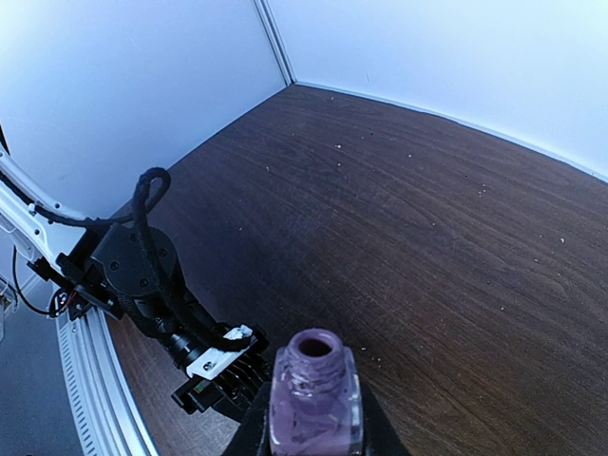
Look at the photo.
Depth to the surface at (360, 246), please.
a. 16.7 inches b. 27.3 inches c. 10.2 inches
a.
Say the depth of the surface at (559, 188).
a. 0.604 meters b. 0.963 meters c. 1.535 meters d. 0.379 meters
d.
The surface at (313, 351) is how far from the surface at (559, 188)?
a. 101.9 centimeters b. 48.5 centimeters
b.
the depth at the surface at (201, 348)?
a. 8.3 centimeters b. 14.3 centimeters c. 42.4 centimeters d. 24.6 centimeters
d.
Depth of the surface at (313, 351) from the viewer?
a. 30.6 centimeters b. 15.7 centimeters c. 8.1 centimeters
c.
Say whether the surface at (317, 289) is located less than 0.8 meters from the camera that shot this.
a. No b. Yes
b.
